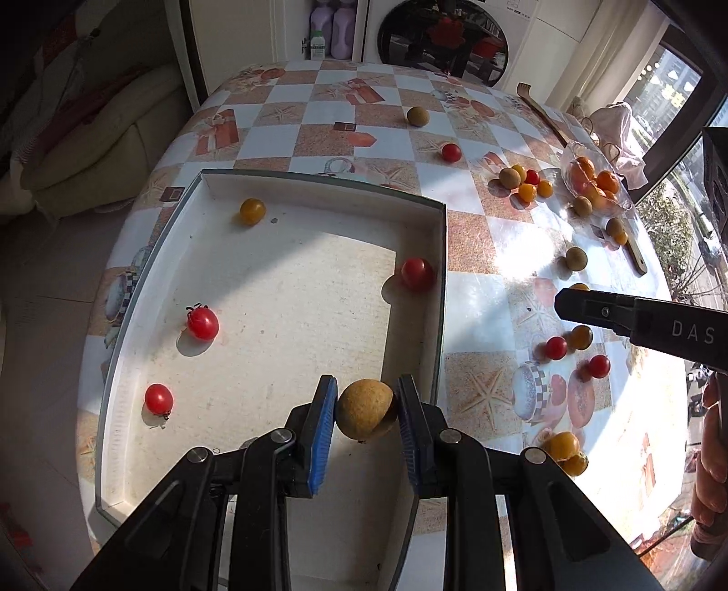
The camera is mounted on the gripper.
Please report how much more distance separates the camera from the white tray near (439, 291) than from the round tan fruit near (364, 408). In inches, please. 2.8 inches
